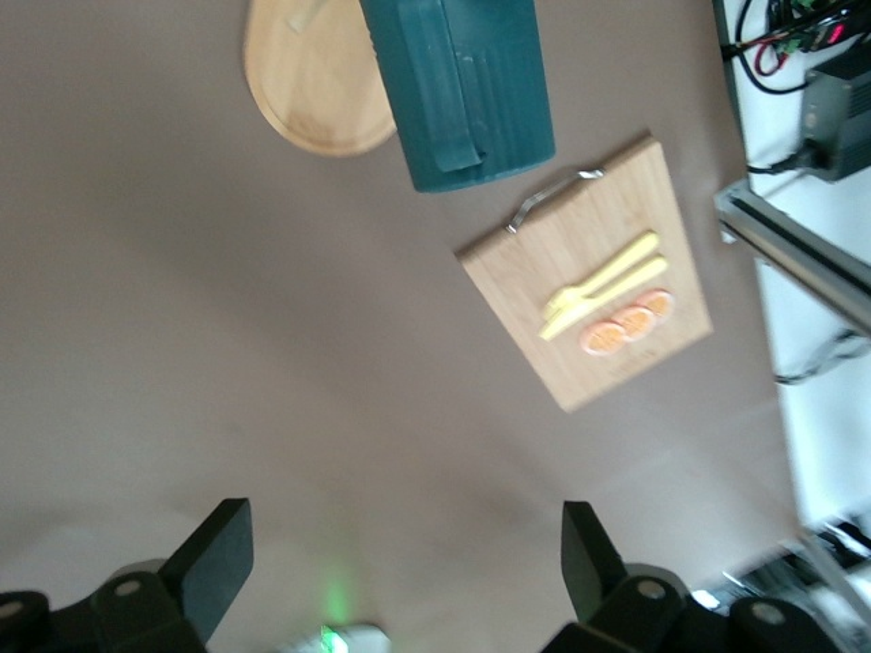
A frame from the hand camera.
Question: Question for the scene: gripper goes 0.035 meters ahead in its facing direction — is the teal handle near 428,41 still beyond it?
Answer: yep

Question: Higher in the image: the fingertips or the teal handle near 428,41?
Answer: the teal handle near 428,41

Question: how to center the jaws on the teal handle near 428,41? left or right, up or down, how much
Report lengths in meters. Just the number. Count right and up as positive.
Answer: 0.006, 0.172

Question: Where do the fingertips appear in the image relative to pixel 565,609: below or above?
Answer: above

